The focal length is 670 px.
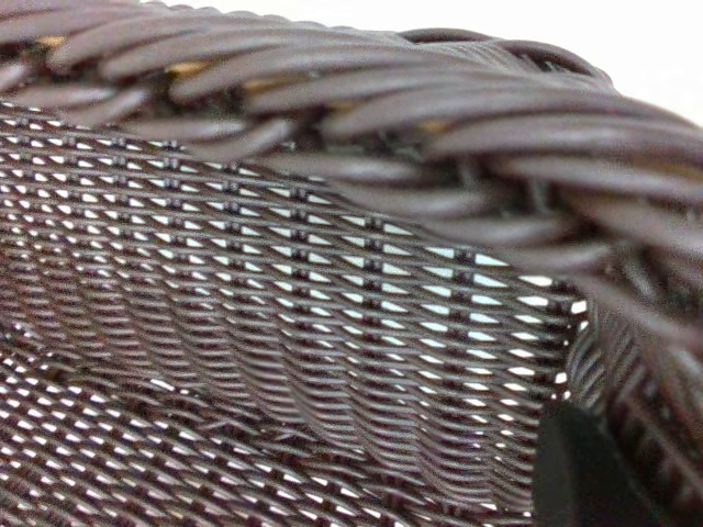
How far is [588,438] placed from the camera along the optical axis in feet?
0.35

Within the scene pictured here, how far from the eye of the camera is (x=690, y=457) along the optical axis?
0.11m

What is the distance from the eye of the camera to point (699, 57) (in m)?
0.23

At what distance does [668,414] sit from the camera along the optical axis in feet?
0.38

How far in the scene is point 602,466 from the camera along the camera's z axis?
0.10m

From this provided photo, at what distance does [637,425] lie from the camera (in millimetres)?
123

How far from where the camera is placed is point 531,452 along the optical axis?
20.4 cm
